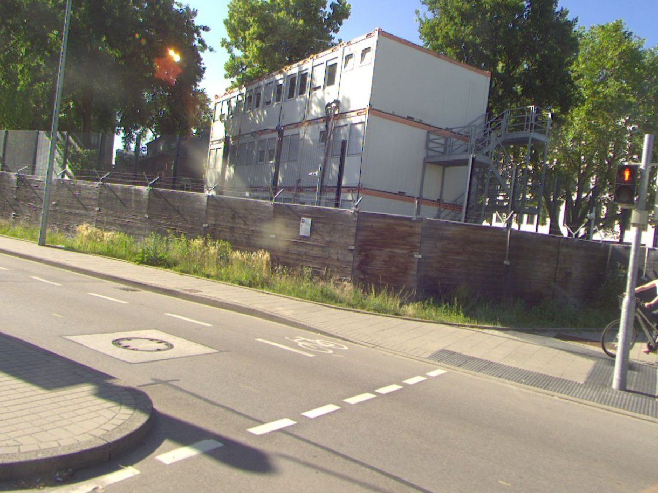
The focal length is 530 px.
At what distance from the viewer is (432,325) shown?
1037cm

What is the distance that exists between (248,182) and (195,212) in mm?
12945

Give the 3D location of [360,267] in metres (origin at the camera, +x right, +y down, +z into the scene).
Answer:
(0.73, 0.47, 12.46)

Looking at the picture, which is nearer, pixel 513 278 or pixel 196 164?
pixel 513 278

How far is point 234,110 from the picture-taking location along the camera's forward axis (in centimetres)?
3082

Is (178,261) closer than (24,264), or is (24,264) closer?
(24,264)

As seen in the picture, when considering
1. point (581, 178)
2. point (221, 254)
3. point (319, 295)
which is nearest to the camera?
point (319, 295)

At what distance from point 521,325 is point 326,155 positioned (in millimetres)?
11977

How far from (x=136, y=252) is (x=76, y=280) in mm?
4040

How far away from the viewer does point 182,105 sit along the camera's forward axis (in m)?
28.4

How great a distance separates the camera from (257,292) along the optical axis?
11.7 meters

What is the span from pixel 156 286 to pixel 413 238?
5664 millimetres

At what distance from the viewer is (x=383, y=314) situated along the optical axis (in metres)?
10.9

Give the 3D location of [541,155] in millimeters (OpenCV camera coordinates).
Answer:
(12472, -5117, 30945)

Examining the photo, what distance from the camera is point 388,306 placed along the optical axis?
11.4 meters

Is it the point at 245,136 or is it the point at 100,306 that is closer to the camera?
the point at 100,306

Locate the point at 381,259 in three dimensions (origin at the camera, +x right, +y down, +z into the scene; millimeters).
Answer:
(1204, 300, 12300)

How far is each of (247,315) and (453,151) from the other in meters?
14.5

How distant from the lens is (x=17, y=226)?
65.0 feet

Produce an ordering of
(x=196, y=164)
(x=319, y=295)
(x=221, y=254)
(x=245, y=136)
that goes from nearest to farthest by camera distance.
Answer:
1. (x=319, y=295)
2. (x=221, y=254)
3. (x=245, y=136)
4. (x=196, y=164)

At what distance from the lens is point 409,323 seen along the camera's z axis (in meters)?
10.4

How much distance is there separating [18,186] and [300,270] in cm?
1331

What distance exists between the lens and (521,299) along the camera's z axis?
13167 millimetres
